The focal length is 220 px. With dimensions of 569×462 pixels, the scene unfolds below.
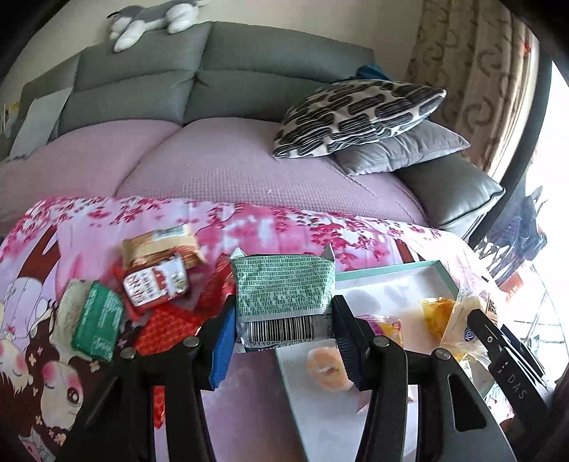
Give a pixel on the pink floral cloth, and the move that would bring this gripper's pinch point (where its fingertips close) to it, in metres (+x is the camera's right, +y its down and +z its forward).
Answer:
(249, 220), offset (-0.048, -0.069, 0.176)

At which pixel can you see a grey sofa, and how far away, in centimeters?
(213,89), 66.3 centimeters

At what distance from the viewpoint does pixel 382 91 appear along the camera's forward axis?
1.153ft

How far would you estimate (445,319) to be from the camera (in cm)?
20.7

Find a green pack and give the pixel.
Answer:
(96,327)

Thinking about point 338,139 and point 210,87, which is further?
point 210,87

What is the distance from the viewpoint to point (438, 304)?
0.224m

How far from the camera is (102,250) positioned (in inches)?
8.43

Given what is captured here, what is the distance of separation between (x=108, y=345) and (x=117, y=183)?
393 mm

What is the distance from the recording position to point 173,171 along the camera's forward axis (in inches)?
14.83

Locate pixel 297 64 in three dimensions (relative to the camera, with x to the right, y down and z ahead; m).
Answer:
(0.059, -0.747, 0.678)

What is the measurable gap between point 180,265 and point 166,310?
1.88 inches

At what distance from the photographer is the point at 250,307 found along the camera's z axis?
0.342 ft

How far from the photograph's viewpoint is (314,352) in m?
0.169

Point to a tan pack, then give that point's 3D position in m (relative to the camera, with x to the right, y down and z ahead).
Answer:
(160, 249), at (-0.128, 0.005, 0.202)

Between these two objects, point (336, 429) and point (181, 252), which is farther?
point (181, 252)

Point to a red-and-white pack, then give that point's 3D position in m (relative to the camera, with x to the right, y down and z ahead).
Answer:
(157, 284), at (-0.123, 0.039, 0.184)

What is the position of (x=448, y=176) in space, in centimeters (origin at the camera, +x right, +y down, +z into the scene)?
(44.8, -18.5, 44.5)

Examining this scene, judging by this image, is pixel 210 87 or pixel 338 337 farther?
pixel 210 87

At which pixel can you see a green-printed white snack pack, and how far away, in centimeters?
(285, 295), 10.8 centimeters

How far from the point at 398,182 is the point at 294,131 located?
308mm

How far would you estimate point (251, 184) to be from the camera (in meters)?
0.385

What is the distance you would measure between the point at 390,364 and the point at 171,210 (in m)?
0.324
